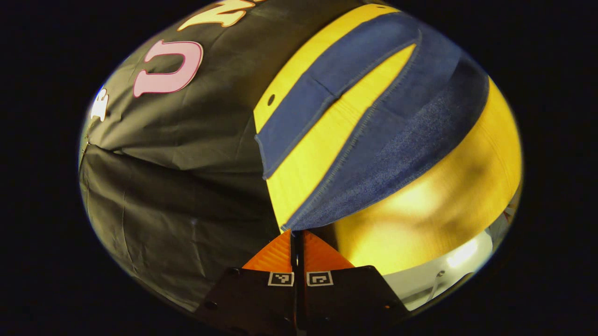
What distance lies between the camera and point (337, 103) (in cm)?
25.9

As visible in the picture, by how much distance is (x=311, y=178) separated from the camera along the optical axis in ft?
0.942

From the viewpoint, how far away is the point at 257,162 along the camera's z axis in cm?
87.8

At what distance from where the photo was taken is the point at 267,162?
0.448 meters

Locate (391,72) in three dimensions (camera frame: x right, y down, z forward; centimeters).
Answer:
(15.7, -18.9, 15.9)

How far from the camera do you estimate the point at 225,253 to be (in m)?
0.487

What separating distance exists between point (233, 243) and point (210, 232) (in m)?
0.117

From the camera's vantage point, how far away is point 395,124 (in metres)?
0.158

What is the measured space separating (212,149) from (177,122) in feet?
0.880

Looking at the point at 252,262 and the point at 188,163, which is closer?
the point at 252,262

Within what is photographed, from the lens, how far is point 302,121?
33.6cm

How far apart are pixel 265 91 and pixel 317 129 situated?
1.591 ft

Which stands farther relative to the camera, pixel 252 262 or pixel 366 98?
pixel 366 98

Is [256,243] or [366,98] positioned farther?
[256,243]

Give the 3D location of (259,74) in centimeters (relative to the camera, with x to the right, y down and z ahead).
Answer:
(-16.9, -48.1, 50.9)

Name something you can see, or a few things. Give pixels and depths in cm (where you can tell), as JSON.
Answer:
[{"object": "jeans", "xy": [397, 140], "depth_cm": 15.6}, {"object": "wooden table", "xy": [434, 219]}]

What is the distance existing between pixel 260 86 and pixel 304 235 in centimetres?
69.7

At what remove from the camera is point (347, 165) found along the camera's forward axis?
21.7 centimetres
